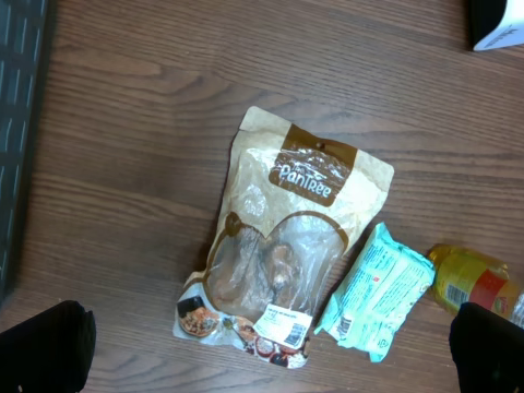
If this photo were flipped left to right, which half would the teal packet located at [388, 280] appear in, right or left?
Answer: left
If I tell someone standing where the camera is to look right of the white barcode scanner located at [510, 22] to find the brown snack pouch located at [308, 185], is that correct advice?
Answer: no
If the teal packet located at [388, 280] were pushed straight away from the brown snack pouch located at [308, 185], which way would it move from the camera's view, right or left?
Answer: right
